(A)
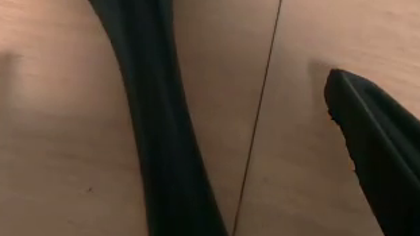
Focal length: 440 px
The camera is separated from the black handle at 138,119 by 11.8 centimeters.
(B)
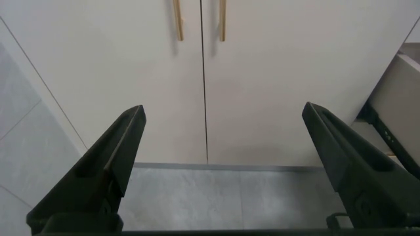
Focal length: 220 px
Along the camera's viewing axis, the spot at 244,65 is 42.2 centimeters out.
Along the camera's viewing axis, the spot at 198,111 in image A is 13.0 centimeters out.
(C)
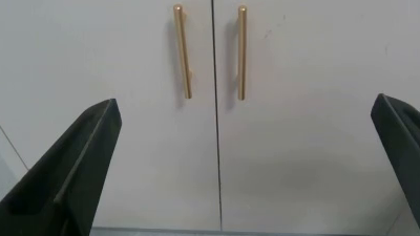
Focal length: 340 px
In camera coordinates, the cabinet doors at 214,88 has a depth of 48.1 centimeters.
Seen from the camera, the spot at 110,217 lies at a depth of 74.1 centimeters.
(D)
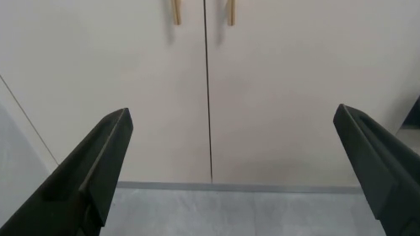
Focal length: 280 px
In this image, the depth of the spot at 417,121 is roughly 52.3 centimeters.
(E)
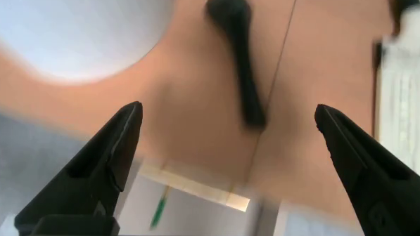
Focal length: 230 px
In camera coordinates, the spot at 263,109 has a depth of 17.6 centimeters.
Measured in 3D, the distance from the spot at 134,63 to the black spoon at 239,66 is 8.6 centimeters.
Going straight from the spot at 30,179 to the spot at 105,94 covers 93.2 centimeters.
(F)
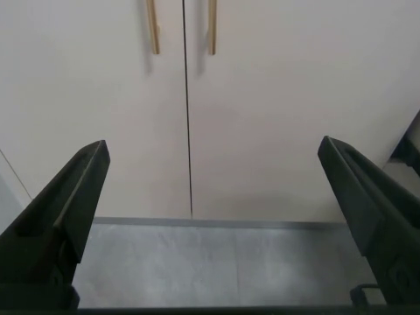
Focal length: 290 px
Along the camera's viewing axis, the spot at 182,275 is 66.6 centimeters out.
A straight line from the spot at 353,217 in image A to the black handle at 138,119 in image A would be 6.1 centimeters long.
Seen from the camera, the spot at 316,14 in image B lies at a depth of 35.3 centimeters.
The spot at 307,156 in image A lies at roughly 12.8 centimeters from the camera.
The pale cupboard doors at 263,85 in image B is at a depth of 45.2 centimeters.
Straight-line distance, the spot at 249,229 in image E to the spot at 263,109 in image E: 39.7 centimeters.
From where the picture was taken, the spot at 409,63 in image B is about 41.6 centimeters away.
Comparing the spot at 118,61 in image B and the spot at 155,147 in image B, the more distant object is the spot at 155,147 in image B.
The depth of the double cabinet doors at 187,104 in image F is 44.6 centimeters.
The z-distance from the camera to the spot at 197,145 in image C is 56.2 centimeters.
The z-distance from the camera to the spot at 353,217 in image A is 12.4 centimeters.
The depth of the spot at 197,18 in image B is 36.4 centimeters.
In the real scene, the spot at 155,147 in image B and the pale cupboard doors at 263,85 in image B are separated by 34.0 centimeters, point to point.
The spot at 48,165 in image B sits 54.5 centimeters from the camera.
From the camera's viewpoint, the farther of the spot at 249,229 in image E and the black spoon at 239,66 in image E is the spot at 249,229 in image E.
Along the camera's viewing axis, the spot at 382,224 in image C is 70.2 centimeters out.
